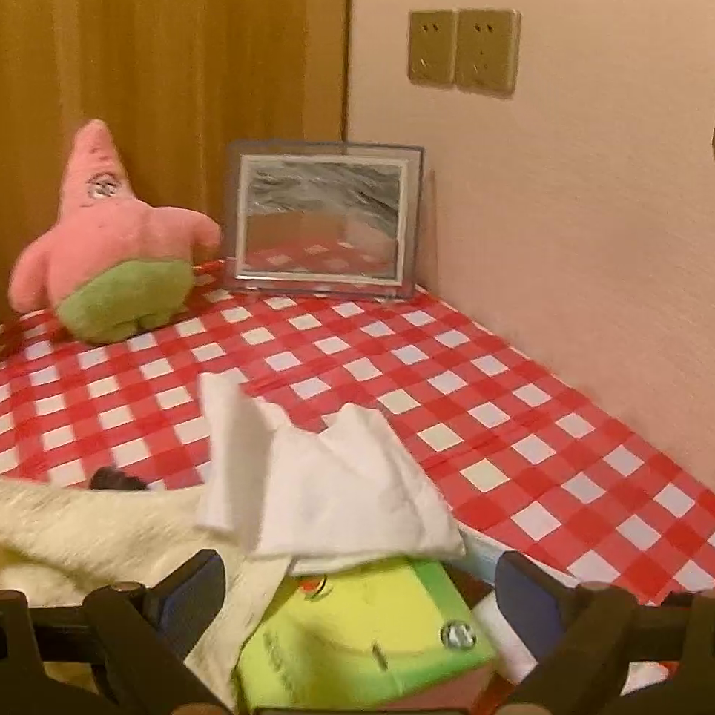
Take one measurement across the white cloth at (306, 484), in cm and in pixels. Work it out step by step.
Physical span ≈ 10.8 cm
Edges: (211, 463), (452, 518)
Apparent span = √((452 − 211)² + (518 − 463)²) = 247 px
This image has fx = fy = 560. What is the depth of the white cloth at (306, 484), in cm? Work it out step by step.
Depth = focal length × physical span / apparent span = 560 × 10.8 / 247 = 24.5 cm
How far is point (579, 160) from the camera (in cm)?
40.9
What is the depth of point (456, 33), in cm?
45.9
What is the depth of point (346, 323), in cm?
57.2
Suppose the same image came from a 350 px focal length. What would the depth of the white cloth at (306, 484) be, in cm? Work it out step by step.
Depth = focal length × physical span / apparent span = 350 × 10.8 / 247 = 15.3 cm
